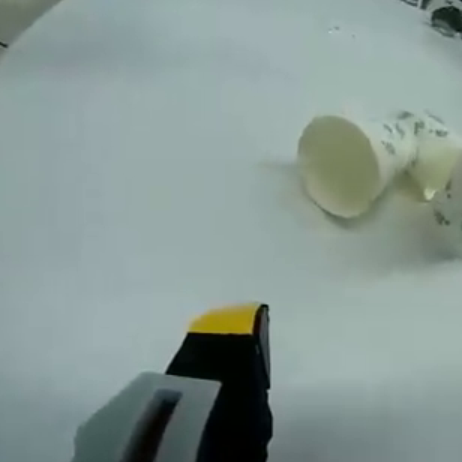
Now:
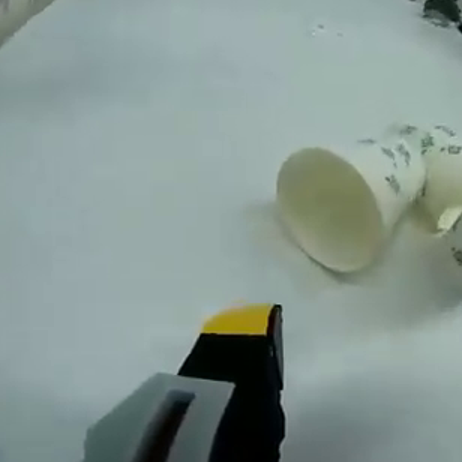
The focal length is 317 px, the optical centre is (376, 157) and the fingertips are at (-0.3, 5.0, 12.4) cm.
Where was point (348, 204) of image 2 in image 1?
[356, 160]
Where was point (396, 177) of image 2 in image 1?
[392, 144]
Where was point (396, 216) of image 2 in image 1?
[391, 173]
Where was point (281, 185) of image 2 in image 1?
[302, 145]
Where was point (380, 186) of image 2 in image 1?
[379, 147]
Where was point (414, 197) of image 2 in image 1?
[406, 164]
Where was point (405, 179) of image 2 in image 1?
[400, 148]
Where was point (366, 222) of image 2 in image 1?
[367, 176]
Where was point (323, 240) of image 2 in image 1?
[330, 192]
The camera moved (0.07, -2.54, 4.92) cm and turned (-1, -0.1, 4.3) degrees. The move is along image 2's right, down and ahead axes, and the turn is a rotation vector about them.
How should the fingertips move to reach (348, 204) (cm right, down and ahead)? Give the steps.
Match in image 1: (356, 160)
Lens distortion: small
With the camera's turn undone = (356, 160) rotated by (1, 0.1, -4.3) degrees = (357, 156)
Disparity in y = 156 − 204 = -48 px
Pixels from centre = 156 − 157 = -1 px
Depth = (focal length × move down − pixels from centre × move ahead) ÷ disparity = (317 × (-2.54) − (-1) × 4.92) ÷ (-48) = (-805.18 − (-4.92)) ÷ (-48) = -800.26 ÷ (-48) = 16.7 cm
Right of the camera = (x − centre x) × depth ÷ focal length = (348 − 376) × 16.7 ÷ 317 = -1.5 cm
Down from the camera = (y − centre y) × depth ÷ focal length = (204 − 157) × 16.7 ÷ 317 = 2.5 cm
Offset = (right, down, depth) − fingertips = (-1.5, 2.5, 16.7) − (-0.3, 5.0, 12.4) = (-1.2, -2.5, 4.3) cm
Would closing now pinch that exact spot? no
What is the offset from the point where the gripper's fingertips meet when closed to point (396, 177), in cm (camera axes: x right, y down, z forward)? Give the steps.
Match in image 1: (392, 144)
Lens distortion: small
With the camera's turn undone = (392, 144) rotated by (1, 0.1, -4.3) degrees = (391, 137)
Disparity in y = 137 − 177 = -40 px
Pixels from centre = 137 − 157 = -20 px
Depth = (focal length × move down − pixels from centre × move ahead) ÷ disparity = (317 × (-2.54) − (-20) × 4.92) ÷ (-40) = (-805.18 − (-98.4)) ÷ (-40) = -706.78 ÷ (-40) = 17.7 cm
Right of the camera = (x − centre x) × depth ÷ focal length = (396 − 376) × 17.7 ÷ 317 = 1.1 cm
Down from the camera = (y − centre y) × depth ÷ focal length = (177 − 157) × 17.7 ÷ 317 = 1.1 cm
Offset = (right, down, depth) − fingertips = (1.1, 1.1, 17.7) − (-0.3, 5.0, 12.4) = (1.4, -3.9, 5.3) cm
Would closing now pinch that exact spot? no
